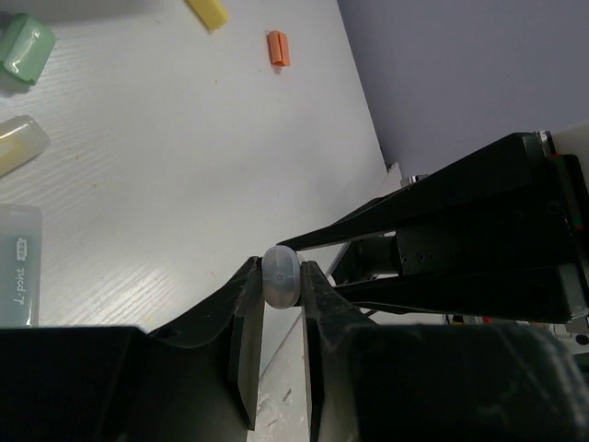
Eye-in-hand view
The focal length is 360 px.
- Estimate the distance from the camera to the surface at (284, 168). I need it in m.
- 0.454m.
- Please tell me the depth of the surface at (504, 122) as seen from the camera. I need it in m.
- 0.667m.
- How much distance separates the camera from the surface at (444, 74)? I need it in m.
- 0.670m.
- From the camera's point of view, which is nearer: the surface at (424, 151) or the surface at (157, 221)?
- The surface at (157, 221).
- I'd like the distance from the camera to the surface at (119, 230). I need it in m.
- 0.269m.
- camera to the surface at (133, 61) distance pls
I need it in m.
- 0.292m.
